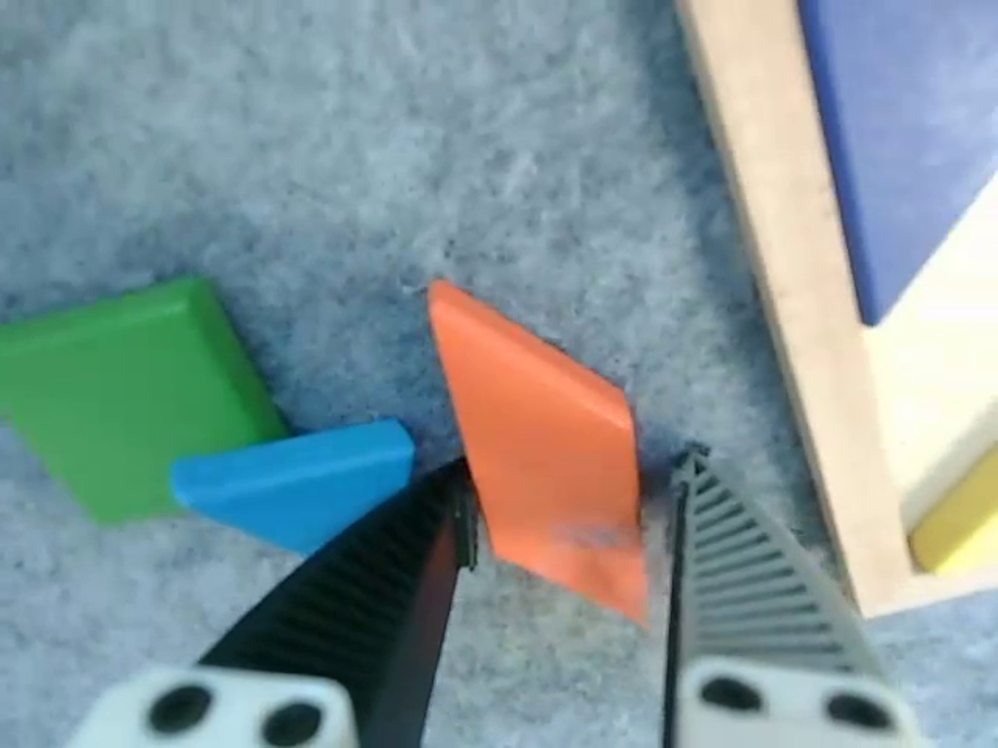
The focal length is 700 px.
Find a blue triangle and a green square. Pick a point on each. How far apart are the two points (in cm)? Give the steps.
Blue triangle: at (297, 491), depth ≈ 10.4 cm
Green square: at (133, 382), depth ≈ 9.8 cm
Offset in the image plane ≈ 2.7 cm
Depth offset = 10.4 - 9.8 = 0.6 cm
Distance = sqrt(offset in the image plane^2 + depth offset^2) = sqrt(2.7^2 + 0.6^2) = 2.8 cm
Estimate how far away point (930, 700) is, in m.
0.153
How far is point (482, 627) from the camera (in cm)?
14.1
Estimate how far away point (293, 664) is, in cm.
8.3
